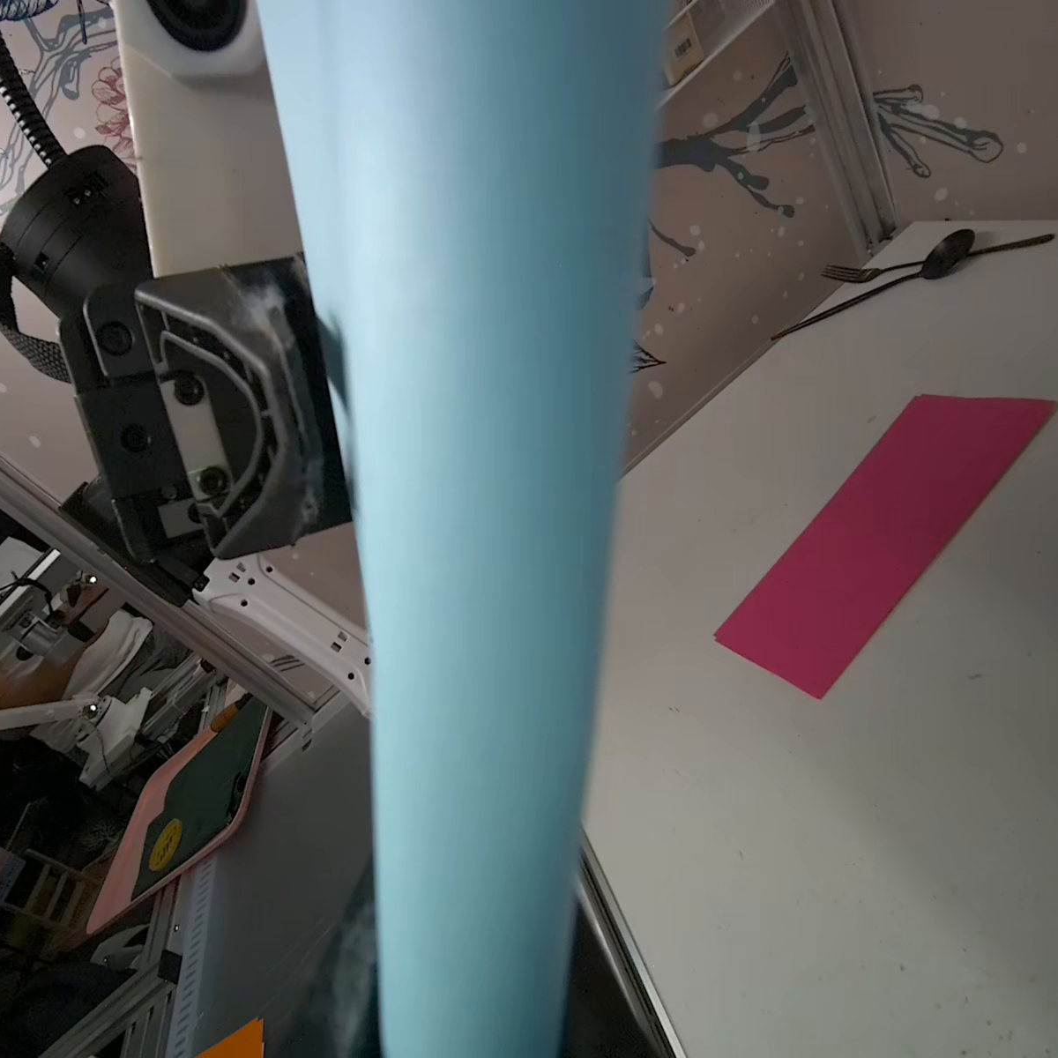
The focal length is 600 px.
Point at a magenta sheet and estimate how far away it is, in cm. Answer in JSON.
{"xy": [888, 540], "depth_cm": 49.0}
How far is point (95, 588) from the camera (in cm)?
88.3
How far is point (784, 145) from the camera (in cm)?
74.7
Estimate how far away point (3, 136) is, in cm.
57.8
